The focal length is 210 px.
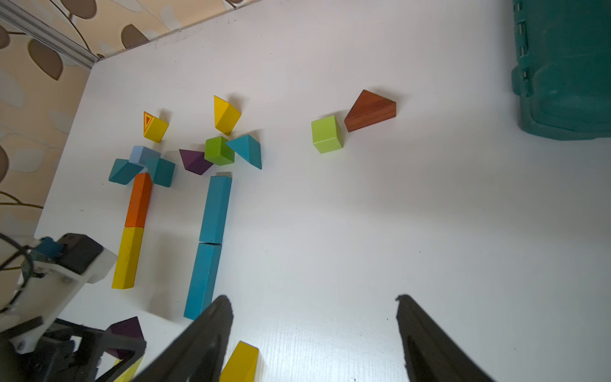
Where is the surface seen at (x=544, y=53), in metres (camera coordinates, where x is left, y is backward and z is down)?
(-0.197, -0.180, -0.106)

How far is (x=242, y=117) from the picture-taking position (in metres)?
0.347

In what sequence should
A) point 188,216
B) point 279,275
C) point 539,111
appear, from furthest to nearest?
point 188,216 → point 279,275 → point 539,111

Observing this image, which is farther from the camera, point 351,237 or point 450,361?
point 351,237

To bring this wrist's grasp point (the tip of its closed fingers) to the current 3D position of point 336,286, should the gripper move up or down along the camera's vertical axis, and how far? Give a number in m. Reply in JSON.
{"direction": "down", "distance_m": 0.052}

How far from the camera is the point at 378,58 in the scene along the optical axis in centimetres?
28.7

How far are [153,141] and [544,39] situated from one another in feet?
1.821

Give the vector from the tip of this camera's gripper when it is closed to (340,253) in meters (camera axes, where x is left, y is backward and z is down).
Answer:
(-0.035, -0.150, 0.020)

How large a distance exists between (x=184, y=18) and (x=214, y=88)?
245mm

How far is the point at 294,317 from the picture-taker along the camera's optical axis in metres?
0.247

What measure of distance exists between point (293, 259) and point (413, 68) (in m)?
0.266

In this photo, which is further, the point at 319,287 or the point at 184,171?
the point at 184,171

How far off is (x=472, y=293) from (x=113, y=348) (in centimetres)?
37.8

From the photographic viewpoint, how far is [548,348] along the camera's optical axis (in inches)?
6.82

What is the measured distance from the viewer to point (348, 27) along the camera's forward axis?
0.316m

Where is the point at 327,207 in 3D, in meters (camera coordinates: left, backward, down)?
(-0.023, -0.263, 0.023)

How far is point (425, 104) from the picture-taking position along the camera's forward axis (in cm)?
25.1

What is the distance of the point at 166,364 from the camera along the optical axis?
0.200 feet

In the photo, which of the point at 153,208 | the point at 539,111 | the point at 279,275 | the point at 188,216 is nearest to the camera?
the point at 539,111

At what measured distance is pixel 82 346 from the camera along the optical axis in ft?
0.699

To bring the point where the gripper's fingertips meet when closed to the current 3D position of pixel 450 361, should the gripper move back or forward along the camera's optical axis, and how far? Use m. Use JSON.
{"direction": "back", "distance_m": 0.033}

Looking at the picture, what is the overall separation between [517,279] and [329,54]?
1.075 ft

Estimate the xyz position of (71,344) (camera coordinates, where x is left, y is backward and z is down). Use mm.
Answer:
(234, -211, 144)

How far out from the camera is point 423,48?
268 millimetres

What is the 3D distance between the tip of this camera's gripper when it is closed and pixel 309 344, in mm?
178

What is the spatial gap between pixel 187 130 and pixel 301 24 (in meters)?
0.260

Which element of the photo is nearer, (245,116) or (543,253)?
(543,253)
